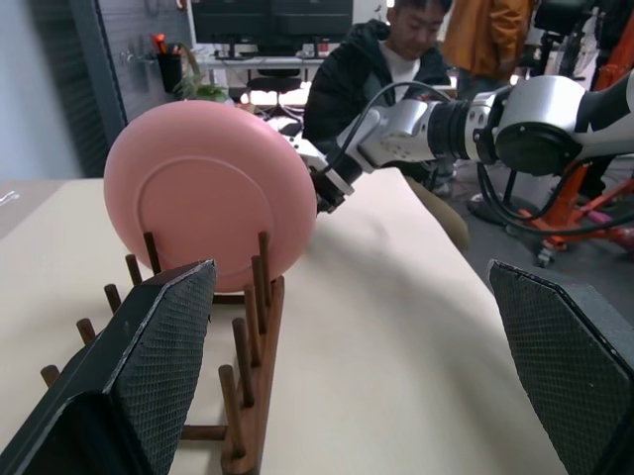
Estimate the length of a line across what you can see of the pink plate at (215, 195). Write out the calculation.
Physical size ≈ 18.0 cm
Edge pixels: (109, 156), (312, 231)
Size in the image = √((312 − 109)² + (231 − 156)²) = 216 px
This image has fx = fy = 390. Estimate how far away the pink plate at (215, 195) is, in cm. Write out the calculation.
Depth = focal length × physical size ÷ size in the image = 390 × 18.0 ÷ 216 = 32.5 cm
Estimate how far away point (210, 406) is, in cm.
29.0
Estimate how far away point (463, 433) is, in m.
0.27
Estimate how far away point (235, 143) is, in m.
0.30
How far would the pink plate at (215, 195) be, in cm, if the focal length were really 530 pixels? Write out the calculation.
Depth = focal length × physical size ÷ size in the image = 530 × 18.0 ÷ 216 = 44.2 cm
